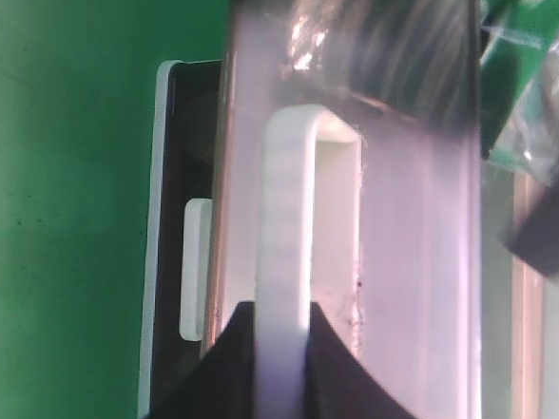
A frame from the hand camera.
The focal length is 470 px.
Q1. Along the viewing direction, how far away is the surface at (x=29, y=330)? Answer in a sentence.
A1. Its depth is about 0.285 metres.

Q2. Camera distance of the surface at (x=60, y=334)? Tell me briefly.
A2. Estimated at 0.307 metres.

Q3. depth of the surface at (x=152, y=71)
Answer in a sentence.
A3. That's 0.380 metres.

